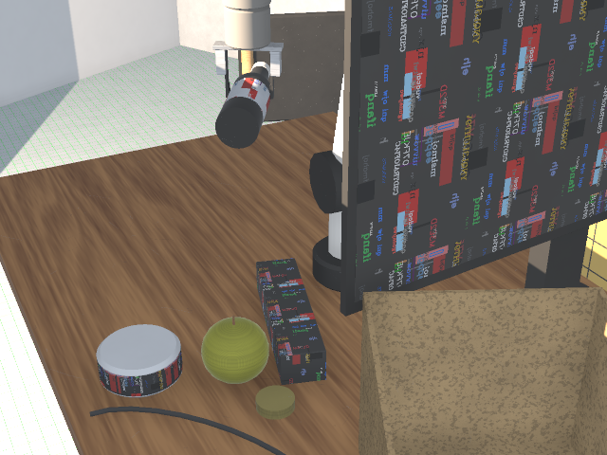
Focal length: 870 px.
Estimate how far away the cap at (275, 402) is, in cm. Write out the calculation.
True size ≈ 3.7 cm
Edge pixels: (256, 402), (294, 402)
Size in the image = 294 - 256 = 38 px
Distance from the camera = focal length × true size / size in the image = 870 × 3.7 / 38 = 84.7 cm
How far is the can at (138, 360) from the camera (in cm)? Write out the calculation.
True size ≈ 8.2 cm
Edge pixels: (98, 365), (181, 356)
Size in the image = √((181 - 98)² + (365 - 356)²) = 83 px
Distance from the camera = focal length × true size / size in the image = 870 × 8.2 / 83 = 86.0 cm
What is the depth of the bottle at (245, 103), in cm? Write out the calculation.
True size ≈ 5.7 cm
Edge pixels: (227, 95), (265, 113)
Size in the image = √((265 - 227)² + (113 - 95)²) = 42 px
Distance from the camera = focal length × true size / size in the image = 870 × 5.7 / 42 = 118.1 cm
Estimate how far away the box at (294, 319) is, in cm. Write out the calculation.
True size ≈ 5.1 cm
Edge pixels: (267, 326), (313, 315)
Size in the image = √((313 - 267)² + (326 - 315)²) = 47 px
Distance from the camera = focal length × true size / size in the image = 870 × 5.1 / 47 = 94.4 cm
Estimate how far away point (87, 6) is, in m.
4.083
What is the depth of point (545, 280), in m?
0.884
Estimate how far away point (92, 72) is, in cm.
422.0
